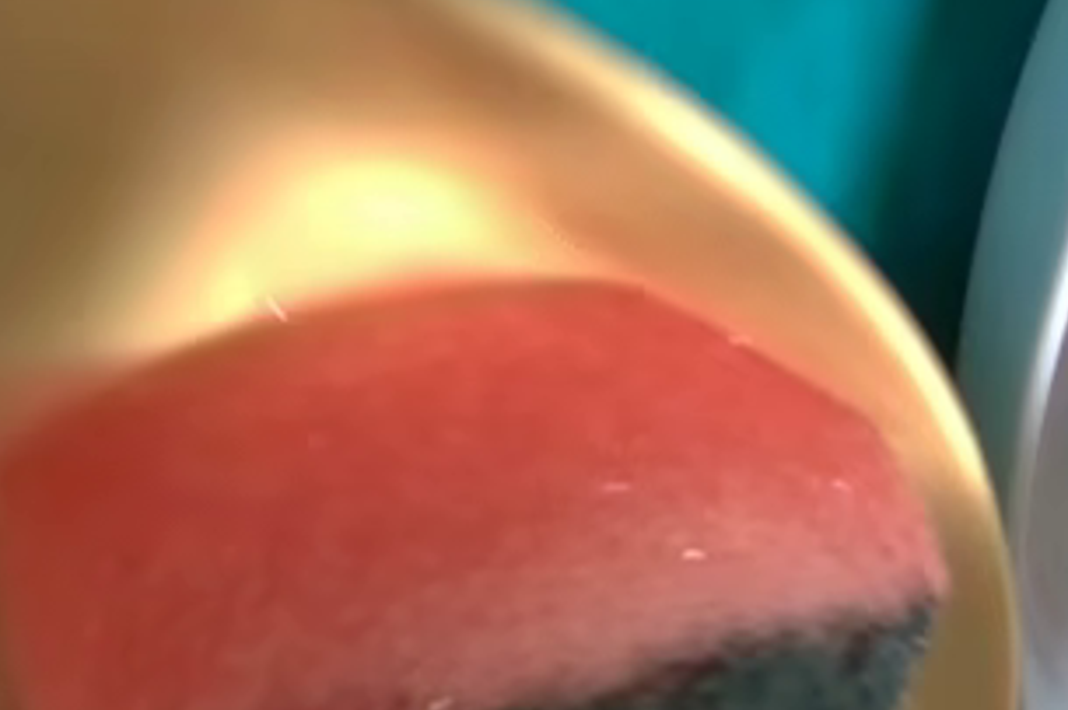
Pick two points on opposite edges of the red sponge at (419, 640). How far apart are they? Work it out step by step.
Physical span: about 7.2 cm
Opposite edges: (5, 640), (926, 640)
Span in the image = 926 - 5 = 921 px
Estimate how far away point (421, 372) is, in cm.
7.8
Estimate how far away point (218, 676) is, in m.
0.08
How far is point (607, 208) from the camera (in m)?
0.08
